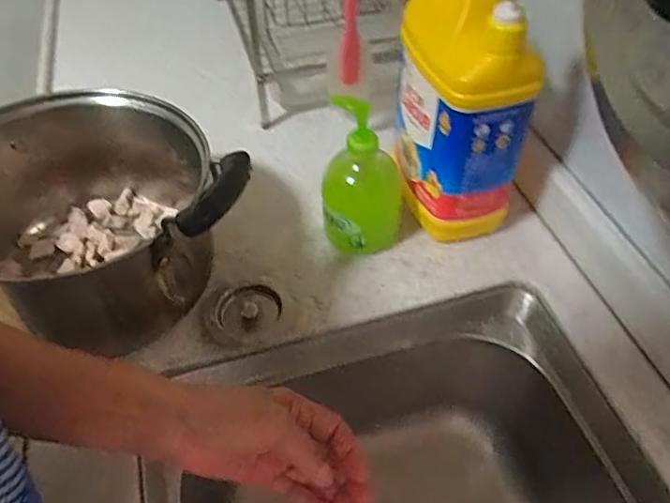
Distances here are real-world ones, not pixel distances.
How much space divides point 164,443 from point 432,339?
1.051ft

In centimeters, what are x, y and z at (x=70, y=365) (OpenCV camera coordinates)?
(-16.7, 7.2, 35.3)

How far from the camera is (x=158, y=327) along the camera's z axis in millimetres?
532

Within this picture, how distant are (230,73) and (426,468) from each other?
2.151 ft

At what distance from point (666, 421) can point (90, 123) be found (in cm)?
64.2

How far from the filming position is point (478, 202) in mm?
566

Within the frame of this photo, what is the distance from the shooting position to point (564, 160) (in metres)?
0.622

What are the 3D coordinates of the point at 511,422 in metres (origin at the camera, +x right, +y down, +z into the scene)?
(0.193, 0.188, 0.613)

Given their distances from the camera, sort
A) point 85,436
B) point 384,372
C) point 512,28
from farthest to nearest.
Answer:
point 384,372
point 512,28
point 85,436

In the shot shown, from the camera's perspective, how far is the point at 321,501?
0.384 meters

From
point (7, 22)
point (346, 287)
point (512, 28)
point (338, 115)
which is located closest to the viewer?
point (512, 28)

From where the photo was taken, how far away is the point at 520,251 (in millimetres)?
605

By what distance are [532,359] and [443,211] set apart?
0.577ft

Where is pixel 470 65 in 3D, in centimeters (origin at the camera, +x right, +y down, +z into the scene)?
(13.5, -18.5, 55.5)

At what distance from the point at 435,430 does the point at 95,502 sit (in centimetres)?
36.4

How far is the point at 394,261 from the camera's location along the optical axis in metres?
0.595

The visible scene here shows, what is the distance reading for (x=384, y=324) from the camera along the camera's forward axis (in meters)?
0.570

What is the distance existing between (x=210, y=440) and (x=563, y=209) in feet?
1.492

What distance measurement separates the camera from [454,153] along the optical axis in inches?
20.46

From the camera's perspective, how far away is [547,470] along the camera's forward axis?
611mm

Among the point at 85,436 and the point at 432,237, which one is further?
the point at 432,237

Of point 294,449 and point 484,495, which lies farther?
point 484,495

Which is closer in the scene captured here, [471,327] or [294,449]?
[294,449]
